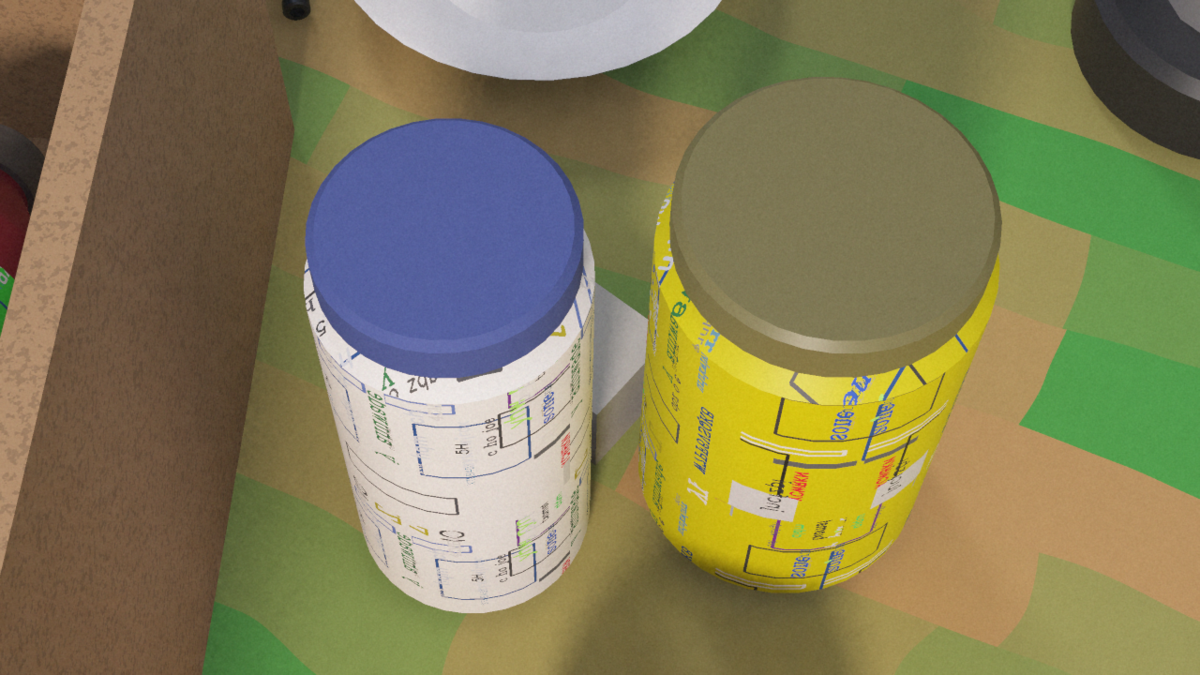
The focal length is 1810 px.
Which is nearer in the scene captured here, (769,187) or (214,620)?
(769,187)

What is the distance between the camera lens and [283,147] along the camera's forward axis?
0.57m

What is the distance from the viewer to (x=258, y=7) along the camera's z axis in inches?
20.44

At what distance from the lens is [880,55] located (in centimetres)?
60.3

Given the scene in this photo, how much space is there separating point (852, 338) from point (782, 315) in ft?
0.05

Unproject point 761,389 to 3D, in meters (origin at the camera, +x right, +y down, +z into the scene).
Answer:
(0.036, 0.012, 0.405)

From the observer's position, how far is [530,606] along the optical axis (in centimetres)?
50.7

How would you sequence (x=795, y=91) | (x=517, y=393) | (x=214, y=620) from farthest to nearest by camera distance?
(x=214, y=620)
(x=795, y=91)
(x=517, y=393)

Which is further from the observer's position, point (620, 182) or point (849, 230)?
point (620, 182)

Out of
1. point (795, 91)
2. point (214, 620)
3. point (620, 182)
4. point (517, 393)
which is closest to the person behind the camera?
point (517, 393)

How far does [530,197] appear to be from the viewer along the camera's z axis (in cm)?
39.1

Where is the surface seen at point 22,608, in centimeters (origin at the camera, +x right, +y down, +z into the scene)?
(-10.9, 5.1, 34.2)

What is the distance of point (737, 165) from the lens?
41.0cm

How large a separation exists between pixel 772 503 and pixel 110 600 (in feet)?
0.53

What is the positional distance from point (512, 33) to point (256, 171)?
4.40 inches

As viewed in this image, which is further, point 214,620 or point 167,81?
point 214,620

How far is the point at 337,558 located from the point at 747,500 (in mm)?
127

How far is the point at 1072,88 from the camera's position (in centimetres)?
59.7

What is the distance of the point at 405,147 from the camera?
0.40 metres

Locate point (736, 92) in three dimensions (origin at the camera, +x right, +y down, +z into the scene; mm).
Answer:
(45, -80, 594)

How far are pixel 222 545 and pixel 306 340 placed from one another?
0.228 ft

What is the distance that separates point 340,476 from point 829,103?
19.1cm

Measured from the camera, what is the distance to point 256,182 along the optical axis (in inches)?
20.87
